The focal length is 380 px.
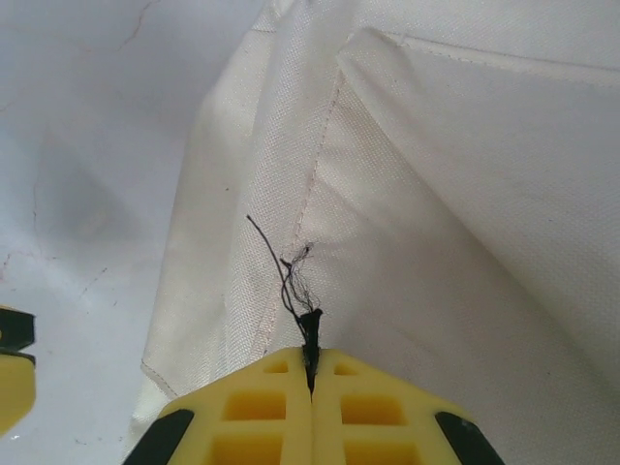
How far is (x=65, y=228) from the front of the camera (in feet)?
0.815

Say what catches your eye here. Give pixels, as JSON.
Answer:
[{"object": "thin dark cord", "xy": [293, 281]}]

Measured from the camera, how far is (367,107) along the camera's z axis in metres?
0.164

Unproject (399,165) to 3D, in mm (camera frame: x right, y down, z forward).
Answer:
(39, -28, 161)

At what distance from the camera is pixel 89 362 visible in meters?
0.239

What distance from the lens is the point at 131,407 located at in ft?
0.761

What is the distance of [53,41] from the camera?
26.0 centimetres

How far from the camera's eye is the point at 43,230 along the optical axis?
0.251m

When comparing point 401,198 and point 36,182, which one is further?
point 36,182

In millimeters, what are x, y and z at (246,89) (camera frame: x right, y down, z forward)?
(-29, -68, 183)

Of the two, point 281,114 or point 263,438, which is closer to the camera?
point 263,438

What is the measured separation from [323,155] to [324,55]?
4.4 centimetres

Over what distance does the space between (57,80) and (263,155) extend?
0.623ft

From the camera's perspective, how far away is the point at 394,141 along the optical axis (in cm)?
16.1

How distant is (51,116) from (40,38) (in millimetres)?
58

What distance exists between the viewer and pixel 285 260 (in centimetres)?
16.7

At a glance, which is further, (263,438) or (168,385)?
(168,385)

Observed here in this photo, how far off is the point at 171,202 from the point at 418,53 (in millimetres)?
162
